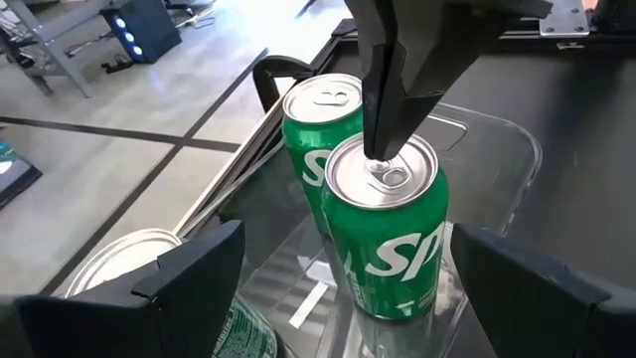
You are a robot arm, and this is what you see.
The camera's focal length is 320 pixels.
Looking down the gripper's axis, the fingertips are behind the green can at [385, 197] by four centimetres.
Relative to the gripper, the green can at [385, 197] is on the right.
